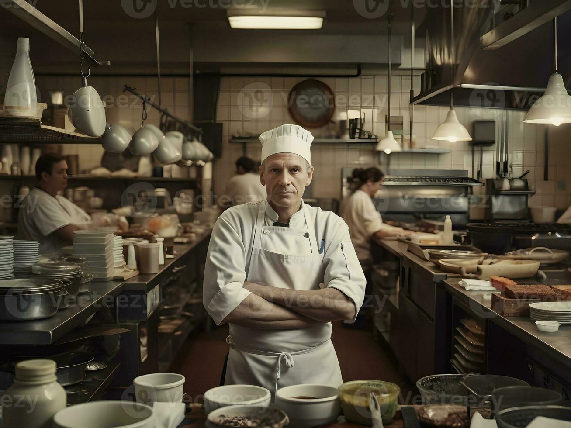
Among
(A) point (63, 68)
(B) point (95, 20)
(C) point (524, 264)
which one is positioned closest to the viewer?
(C) point (524, 264)

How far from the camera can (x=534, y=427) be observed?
4.24ft

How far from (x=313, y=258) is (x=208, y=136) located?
6.17 m

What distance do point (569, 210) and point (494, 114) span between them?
2.34 m

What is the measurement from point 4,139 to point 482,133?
6636 millimetres

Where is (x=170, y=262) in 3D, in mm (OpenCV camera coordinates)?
(-871, 369, 4304)

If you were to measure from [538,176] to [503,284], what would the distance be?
6.31 m

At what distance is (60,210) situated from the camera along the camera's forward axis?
4281 mm

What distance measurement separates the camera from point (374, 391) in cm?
154

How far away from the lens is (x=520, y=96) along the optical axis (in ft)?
16.1

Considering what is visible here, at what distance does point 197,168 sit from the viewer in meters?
8.18

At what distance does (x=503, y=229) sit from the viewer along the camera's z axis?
3991 millimetres

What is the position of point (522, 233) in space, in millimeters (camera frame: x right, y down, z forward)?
(1661, 136, 3973)

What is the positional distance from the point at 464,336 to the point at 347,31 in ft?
15.6

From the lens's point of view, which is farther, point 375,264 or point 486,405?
point 375,264

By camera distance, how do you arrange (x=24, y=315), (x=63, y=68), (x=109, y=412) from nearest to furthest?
(x=109, y=412)
(x=24, y=315)
(x=63, y=68)

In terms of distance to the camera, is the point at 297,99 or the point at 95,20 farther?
the point at 297,99

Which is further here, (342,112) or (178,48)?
(342,112)

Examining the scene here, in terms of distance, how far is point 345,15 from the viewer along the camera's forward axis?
630 cm

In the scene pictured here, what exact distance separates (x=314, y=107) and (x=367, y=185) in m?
2.05

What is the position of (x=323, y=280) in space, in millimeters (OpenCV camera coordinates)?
(157, 278, 2367)

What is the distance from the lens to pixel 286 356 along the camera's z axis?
89.4 inches

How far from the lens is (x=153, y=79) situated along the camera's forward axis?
8468 millimetres
